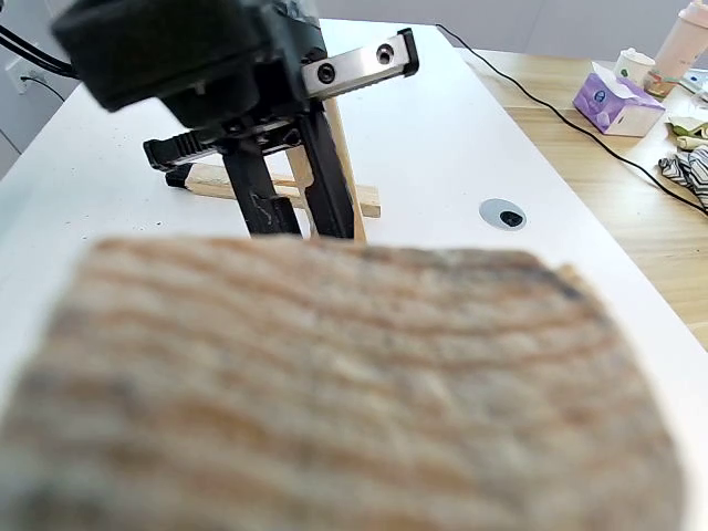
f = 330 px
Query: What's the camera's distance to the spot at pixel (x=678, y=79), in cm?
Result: about 71.7 cm
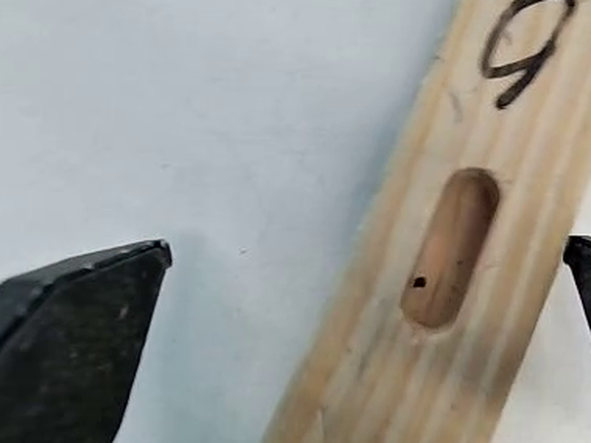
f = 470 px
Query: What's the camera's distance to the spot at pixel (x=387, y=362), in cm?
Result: about 8.6 cm
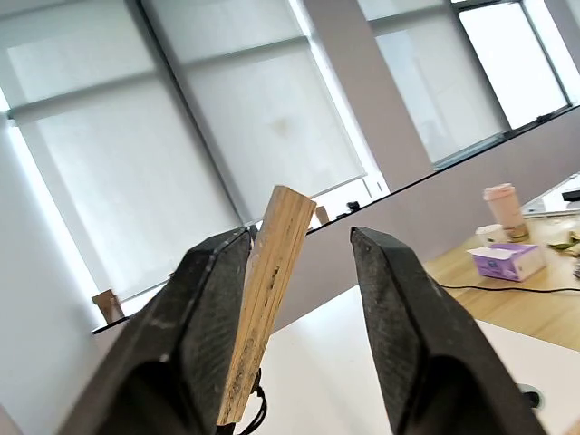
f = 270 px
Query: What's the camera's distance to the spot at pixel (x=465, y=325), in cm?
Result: about 5.7 cm
